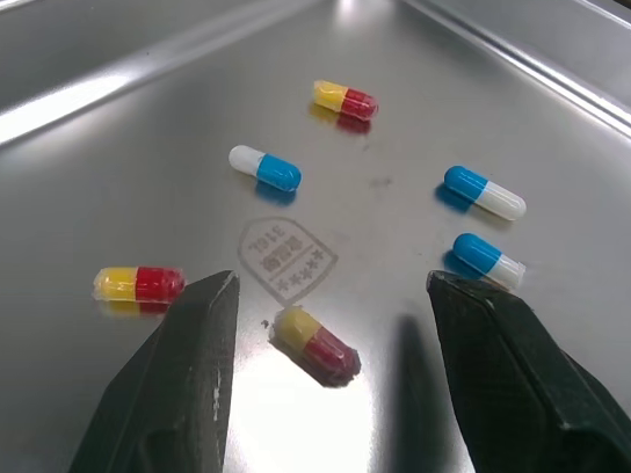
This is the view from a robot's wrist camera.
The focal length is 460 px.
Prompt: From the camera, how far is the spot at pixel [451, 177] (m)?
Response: 0.131 meters.

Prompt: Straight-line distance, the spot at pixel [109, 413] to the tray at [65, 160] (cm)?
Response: 8.2 centimeters.

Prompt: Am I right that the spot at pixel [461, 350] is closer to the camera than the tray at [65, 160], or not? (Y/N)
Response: Y.

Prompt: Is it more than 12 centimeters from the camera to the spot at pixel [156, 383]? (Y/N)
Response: N.

